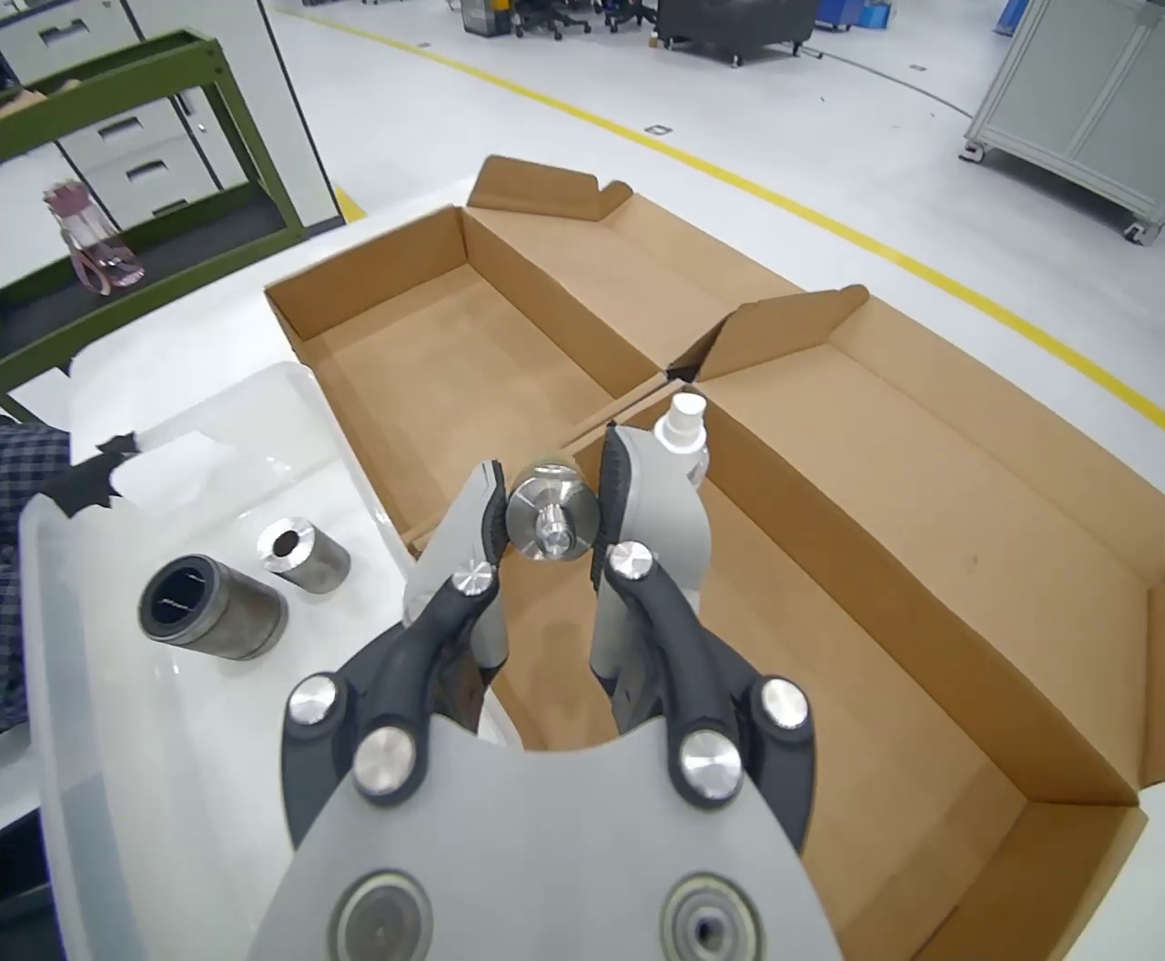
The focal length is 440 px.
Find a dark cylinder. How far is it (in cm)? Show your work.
Pixel: (209, 607)
Edge pixels: (202, 652), (225, 564)
Size in pixels = √((225 - 202)² + (652 - 564)²) = 91 px
Real size ≈ 5.4 cm
Depth = focal length × real size / size in pixels = 440 × 5.4 / 91 = 26.1 cm
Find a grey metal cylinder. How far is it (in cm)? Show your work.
Pixel: (305, 554)
Edge pixels: (263, 532), (346, 576)
Size in pixels = √((346 - 263)² + (576 - 532)²) = 94 px
Real size ≈ 6.1 cm
Depth = focal length × real size / size in pixels = 440 × 6.1 / 94 = 28.6 cm
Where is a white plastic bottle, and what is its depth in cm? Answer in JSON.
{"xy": [685, 434], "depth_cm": 20.8}
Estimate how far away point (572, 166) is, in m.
1.960
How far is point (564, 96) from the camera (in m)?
2.490
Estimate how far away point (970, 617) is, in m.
0.209
